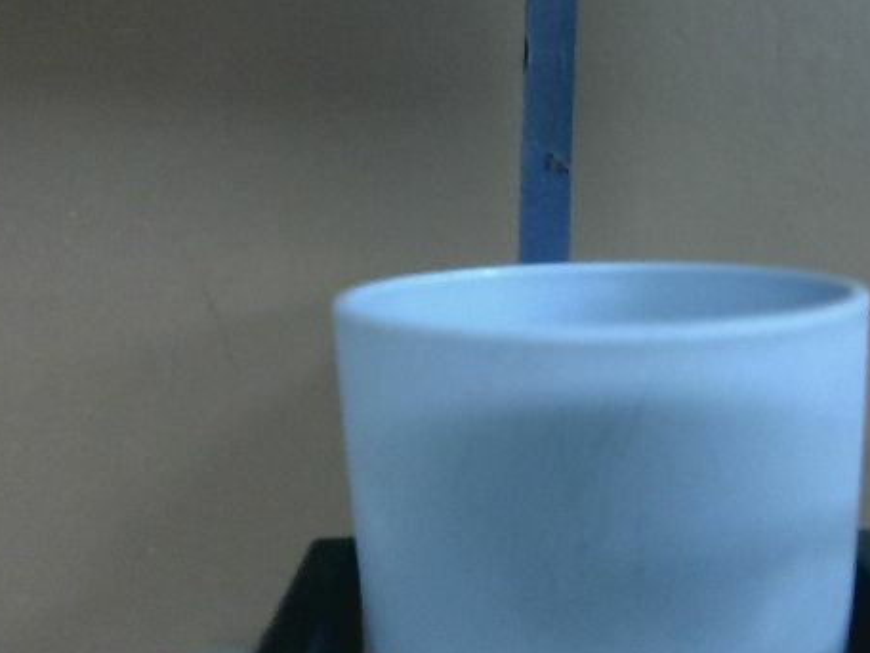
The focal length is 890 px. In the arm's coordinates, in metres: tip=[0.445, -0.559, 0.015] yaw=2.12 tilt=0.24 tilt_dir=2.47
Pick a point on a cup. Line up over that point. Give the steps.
Cup: pixel (605, 457)
Where the gripper would land: (592, 564)
Gap right in the image ≈ -0.013 m
Gap up in the image ≈ 0.033 m
Image right, in the arm's axes = (cos(yaw), sin(yaw)) = (cos(2.12), sin(2.12)) = (-0.522, 0.853)
Image up, in the arm's axes = (-sin(yaw), cos(yaw)) = (-0.853, -0.522)
Move = gap right · image right + gap up · image up = -0.013 · (-0.522, 0.853) + 0.033 · (-0.853, -0.522) = (-0.021, -0.028) m
Goal = tip + move = (0.445, -0.559) + (-0.021, -0.028) = (0.424, -0.587) m
Distance to move = √((-0.021)² + (-0.028)²) = 0.035 m
Lined up to begin with (within 0.02 m)? 0.035 ≥ 0.02, so no
